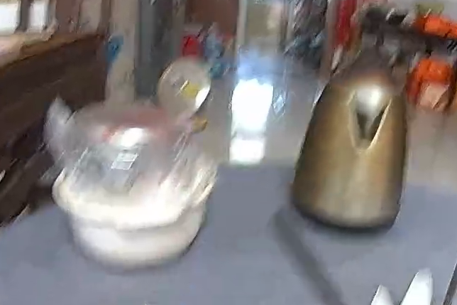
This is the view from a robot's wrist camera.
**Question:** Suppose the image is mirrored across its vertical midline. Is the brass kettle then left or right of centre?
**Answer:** left

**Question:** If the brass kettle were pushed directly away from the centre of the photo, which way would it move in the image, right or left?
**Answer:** right

